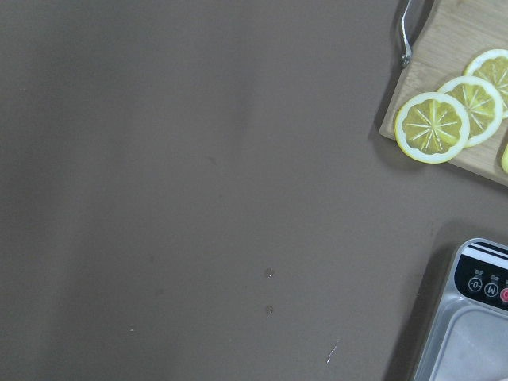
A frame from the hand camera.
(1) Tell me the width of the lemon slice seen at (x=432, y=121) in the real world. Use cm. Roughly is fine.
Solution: Just about 6 cm.
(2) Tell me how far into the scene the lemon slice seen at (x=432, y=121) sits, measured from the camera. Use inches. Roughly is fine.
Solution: The lemon slice seen at (x=432, y=121) sits about 12 in away.
